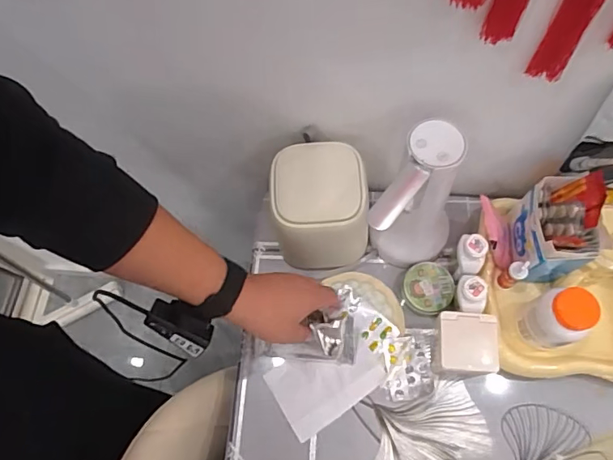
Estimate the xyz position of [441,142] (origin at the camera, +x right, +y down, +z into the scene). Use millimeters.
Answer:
(141, -92, 486)

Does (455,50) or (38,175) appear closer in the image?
(38,175)

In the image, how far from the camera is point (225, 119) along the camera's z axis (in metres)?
0.643

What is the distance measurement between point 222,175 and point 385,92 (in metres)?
0.343

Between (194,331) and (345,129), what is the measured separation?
0.299 m

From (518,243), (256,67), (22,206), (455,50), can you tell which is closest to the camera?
(22,206)

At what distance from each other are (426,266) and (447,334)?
0.111 meters

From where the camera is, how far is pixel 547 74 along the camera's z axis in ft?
1.467

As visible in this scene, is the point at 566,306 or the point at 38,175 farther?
the point at 566,306

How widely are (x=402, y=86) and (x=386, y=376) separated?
1.221 feet

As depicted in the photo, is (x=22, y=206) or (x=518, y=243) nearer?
(x=22, y=206)

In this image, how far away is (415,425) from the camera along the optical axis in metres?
0.622

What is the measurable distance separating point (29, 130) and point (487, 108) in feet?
1.469

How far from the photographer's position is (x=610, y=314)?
631 mm

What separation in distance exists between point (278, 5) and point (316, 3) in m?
0.043

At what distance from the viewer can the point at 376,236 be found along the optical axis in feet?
2.219

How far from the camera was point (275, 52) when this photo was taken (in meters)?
0.529

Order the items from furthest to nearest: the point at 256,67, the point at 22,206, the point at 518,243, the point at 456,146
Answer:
1. the point at 518,243
2. the point at 256,67
3. the point at 456,146
4. the point at 22,206

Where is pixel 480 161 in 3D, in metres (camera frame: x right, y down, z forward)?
(0.241, -0.095, 0.646)

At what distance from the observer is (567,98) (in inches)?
19.23

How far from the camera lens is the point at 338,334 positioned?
608 millimetres

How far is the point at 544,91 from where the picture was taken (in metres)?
0.481

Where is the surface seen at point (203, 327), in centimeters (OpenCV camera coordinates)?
(-10.5, 10.0, 50.3)
